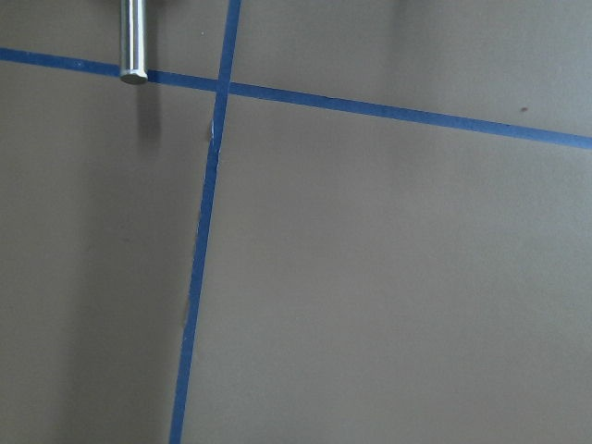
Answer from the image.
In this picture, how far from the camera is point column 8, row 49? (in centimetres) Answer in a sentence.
Measured from the camera, point column 8, row 49 is 35 centimetres away.

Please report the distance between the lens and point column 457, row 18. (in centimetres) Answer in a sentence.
From the viewpoint of this photo, point column 457, row 18 is 37 centimetres away.

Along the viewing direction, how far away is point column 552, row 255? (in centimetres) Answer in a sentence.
The camera is separated from point column 552, row 255 by 38 centimetres.

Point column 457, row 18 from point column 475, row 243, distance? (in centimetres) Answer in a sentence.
The segment joining point column 457, row 18 and point column 475, row 243 has a length of 20 centimetres.

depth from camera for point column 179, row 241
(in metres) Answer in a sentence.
The distance between the lens and point column 179, row 241 is 0.36 metres.

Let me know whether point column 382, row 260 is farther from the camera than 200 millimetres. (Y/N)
Y

